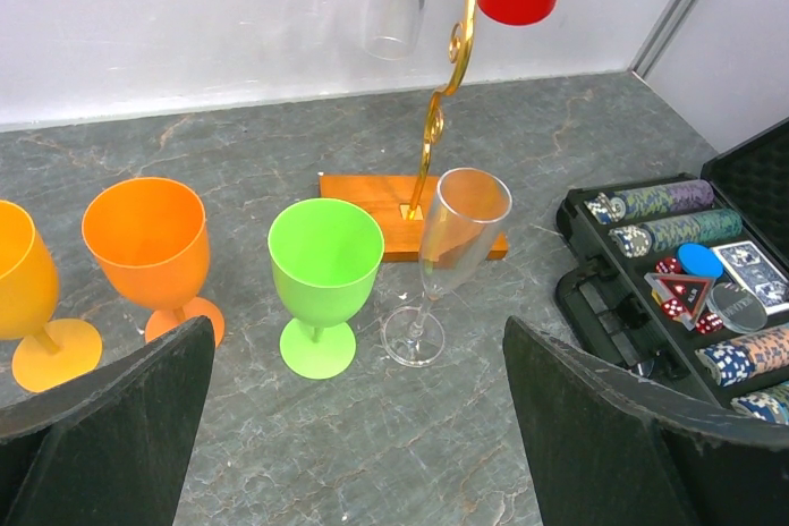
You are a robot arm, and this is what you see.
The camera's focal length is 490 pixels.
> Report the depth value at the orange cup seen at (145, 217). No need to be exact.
It's 39 cm away.
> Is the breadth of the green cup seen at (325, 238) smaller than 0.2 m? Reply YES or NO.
YES
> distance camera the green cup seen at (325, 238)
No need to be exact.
I'd estimate 40 cm.
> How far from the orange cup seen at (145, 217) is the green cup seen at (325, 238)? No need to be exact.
approx 14 cm
